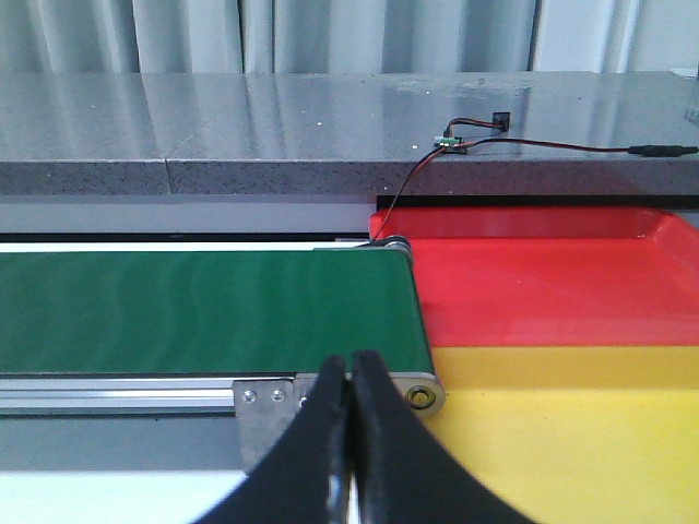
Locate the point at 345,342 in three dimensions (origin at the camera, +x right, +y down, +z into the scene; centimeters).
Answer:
(0.0, 5.5, 31.7)

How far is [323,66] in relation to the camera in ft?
3.89

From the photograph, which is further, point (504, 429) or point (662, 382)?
point (662, 382)

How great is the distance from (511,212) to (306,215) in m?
0.22

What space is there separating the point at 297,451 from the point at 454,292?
433 millimetres

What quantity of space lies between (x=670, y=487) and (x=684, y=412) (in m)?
0.07

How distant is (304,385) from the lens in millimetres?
290

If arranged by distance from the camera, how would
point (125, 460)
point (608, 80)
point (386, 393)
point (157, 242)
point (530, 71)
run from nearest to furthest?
point (386, 393), point (125, 460), point (157, 242), point (608, 80), point (530, 71)

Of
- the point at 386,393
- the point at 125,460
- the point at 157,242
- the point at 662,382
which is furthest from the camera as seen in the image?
the point at 157,242

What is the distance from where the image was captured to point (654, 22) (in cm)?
107.5

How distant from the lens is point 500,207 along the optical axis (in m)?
0.58

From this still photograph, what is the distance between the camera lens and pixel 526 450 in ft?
1.07

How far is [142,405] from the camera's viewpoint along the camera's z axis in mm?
294

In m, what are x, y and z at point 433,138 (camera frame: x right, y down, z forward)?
(0.103, -0.132, 0.637)

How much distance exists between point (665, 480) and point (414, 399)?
0.499ft

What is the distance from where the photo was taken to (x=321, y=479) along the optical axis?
0.227 feet

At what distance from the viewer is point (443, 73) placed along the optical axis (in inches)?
42.45

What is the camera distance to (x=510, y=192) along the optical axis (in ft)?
1.85

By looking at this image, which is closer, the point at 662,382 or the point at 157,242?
the point at 662,382

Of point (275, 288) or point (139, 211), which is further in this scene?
point (139, 211)

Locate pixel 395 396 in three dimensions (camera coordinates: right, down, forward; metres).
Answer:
(0.009, 0.025, 0.092)

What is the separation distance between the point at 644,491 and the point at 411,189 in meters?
0.34

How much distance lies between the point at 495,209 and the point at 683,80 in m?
0.68
